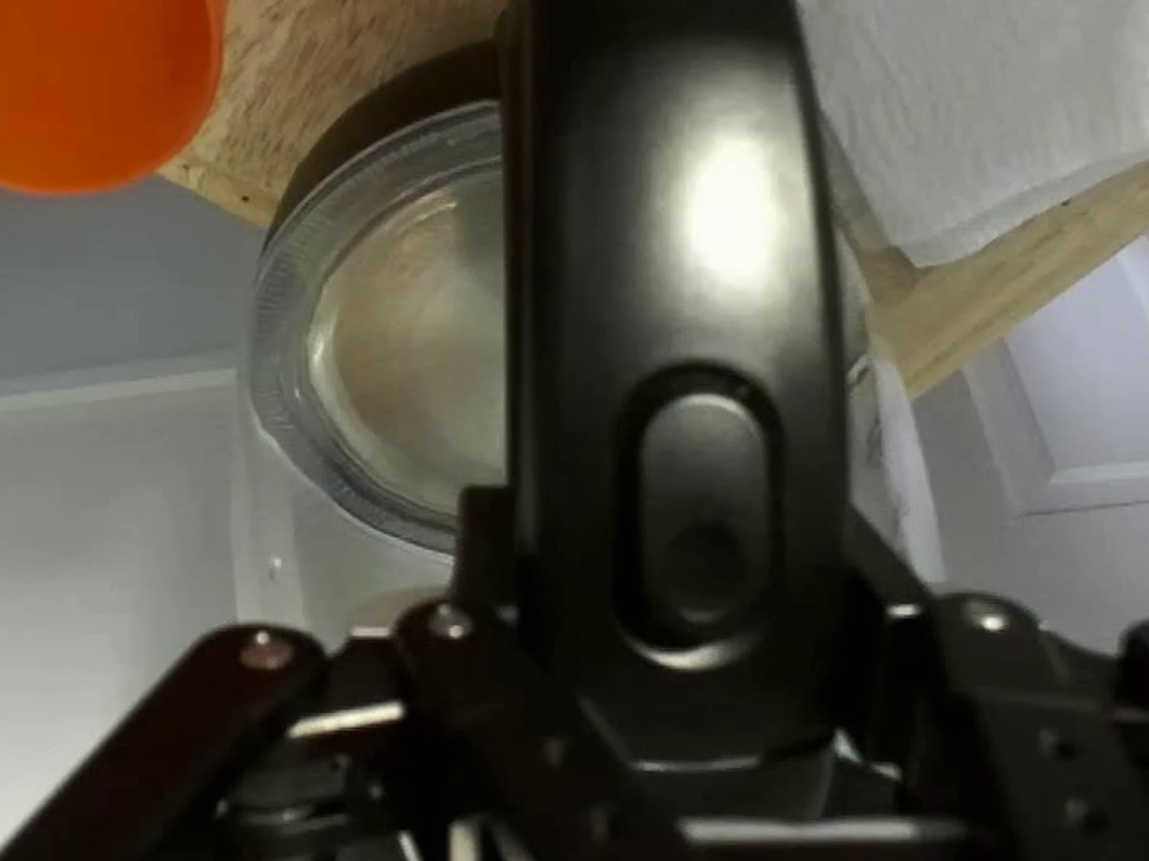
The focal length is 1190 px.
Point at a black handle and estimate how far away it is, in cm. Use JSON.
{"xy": [666, 217], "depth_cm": 13.7}
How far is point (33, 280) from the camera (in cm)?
57.9
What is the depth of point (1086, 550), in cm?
93.7
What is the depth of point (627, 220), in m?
0.14
